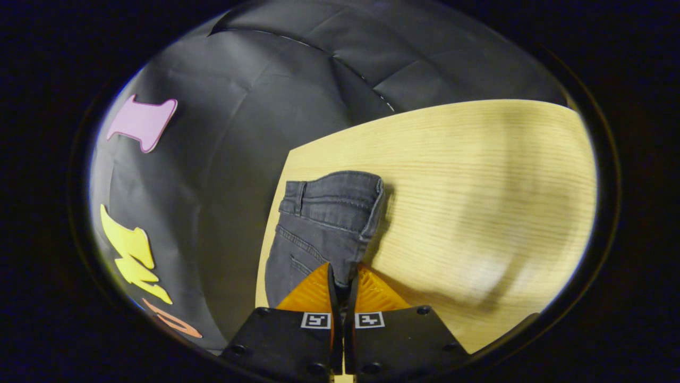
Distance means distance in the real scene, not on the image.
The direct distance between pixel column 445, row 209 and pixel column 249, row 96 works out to 50.7 centimeters.
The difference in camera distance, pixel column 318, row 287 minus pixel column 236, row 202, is -29.0 centimeters.
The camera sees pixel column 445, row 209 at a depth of 9.9 centimeters.
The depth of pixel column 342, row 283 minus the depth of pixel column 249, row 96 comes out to -22.4 centimeters.
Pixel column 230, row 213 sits 38.4 centimeters from the camera.
